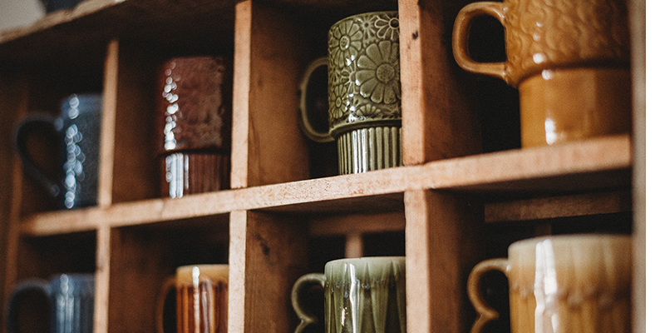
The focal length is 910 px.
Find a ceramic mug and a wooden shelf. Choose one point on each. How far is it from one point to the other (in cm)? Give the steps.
Ceramic mug: at (360, 91), depth ≈ 74.6 cm
Wooden shelf: at (379, 186), depth ≈ 71.0 cm
Offset in the image plane ≈ 7.8 cm
Depth offset = 74.6 - 71.0 = 3.6 cm
Distance = sqrt(offset in the image plane^2 + depth offset^2) = sqrt(7.8^2 + 3.6^2) = 8.6 cm
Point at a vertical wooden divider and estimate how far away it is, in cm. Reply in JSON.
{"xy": [109, 125], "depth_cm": 88.7}
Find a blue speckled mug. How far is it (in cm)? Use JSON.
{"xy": [69, 148], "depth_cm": 93.1}
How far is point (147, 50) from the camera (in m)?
0.926
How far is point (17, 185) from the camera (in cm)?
95.7
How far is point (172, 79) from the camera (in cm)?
85.0
